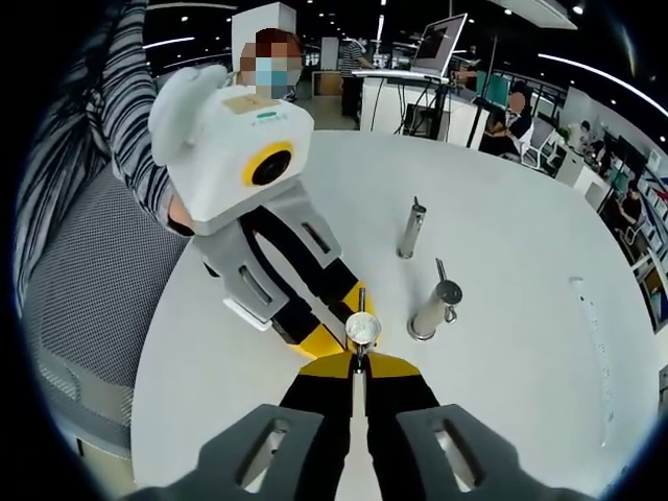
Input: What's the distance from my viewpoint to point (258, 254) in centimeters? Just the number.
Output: 12.3
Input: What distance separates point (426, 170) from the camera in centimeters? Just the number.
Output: 37.1
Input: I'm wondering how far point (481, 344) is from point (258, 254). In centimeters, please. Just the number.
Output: 20.3
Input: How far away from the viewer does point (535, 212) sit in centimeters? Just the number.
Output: 32.7
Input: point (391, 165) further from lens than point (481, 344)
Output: yep
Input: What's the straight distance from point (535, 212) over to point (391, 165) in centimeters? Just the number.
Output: 32.1
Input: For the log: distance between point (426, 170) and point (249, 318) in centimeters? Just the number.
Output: 38.1
